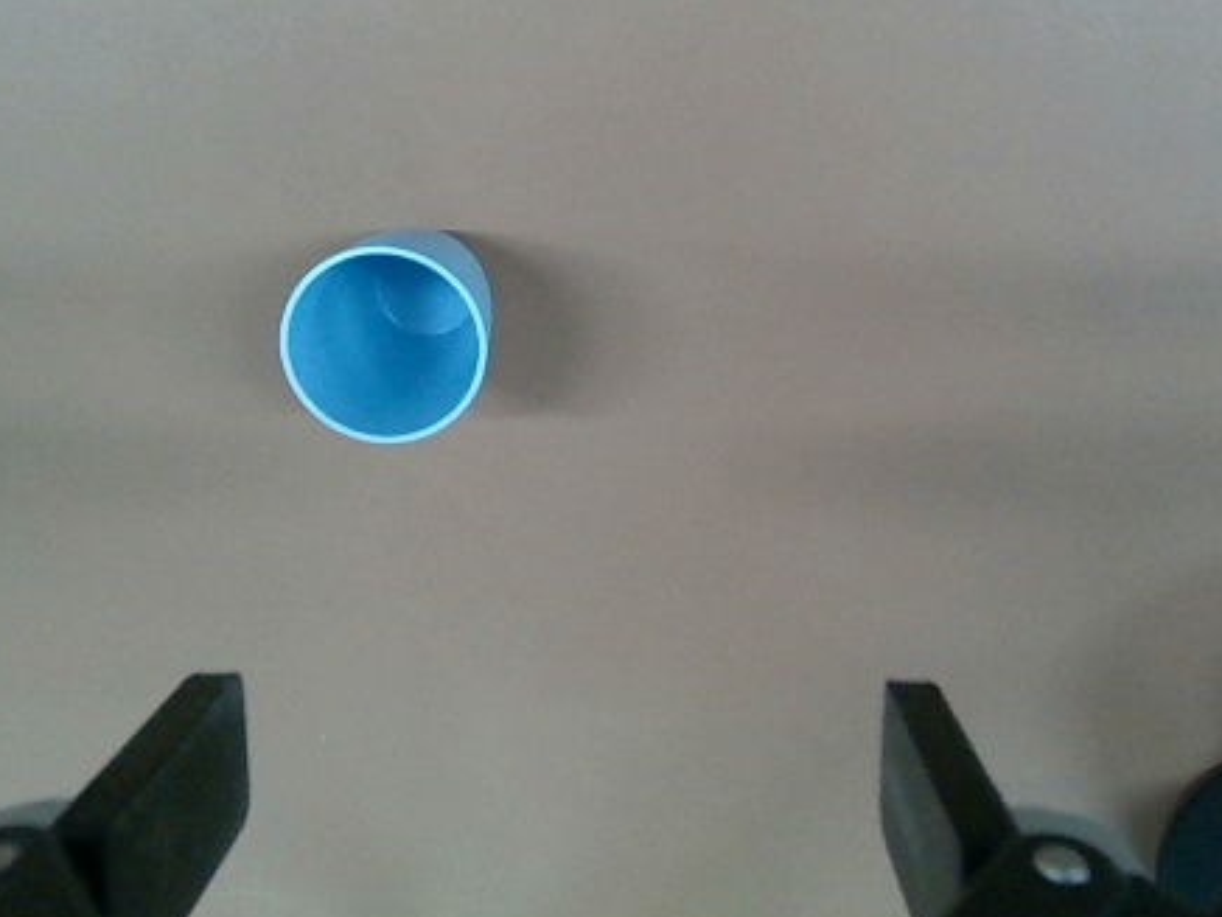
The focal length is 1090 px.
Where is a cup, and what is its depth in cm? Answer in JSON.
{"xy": [388, 323], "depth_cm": 50.8}
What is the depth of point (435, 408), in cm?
44.1
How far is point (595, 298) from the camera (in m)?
0.521
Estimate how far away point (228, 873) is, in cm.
60.5
